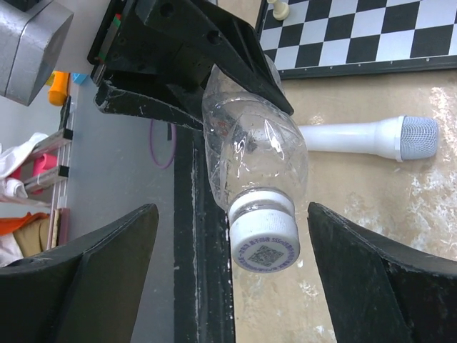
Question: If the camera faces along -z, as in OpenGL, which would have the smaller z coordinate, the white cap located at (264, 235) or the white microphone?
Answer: the white microphone

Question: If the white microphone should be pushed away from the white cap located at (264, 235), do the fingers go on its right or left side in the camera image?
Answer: left

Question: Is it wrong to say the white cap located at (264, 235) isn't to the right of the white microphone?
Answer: no

